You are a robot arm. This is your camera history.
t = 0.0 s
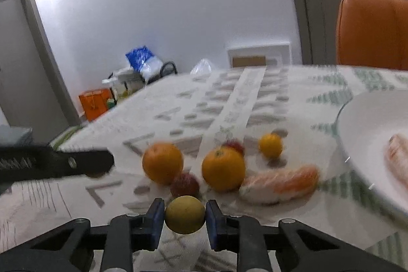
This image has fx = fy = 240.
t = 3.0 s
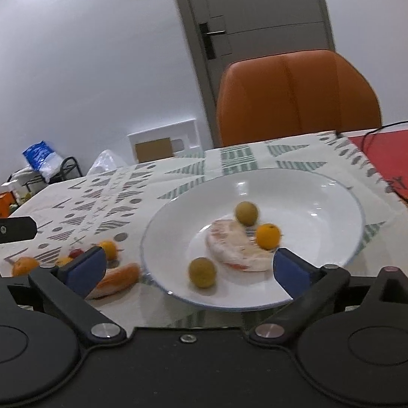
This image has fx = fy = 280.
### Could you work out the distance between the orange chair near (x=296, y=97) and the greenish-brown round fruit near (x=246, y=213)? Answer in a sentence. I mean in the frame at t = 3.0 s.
distance from the orange chair near (x=296, y=97) to the greenish-brown round fruit near (x=246, y=213) is roughly 58.6 centimetres

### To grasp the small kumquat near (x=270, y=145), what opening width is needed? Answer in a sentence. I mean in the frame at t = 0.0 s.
Measured across, the small kumquat near (x=270, y=145) comes to 2.4 centimetres.

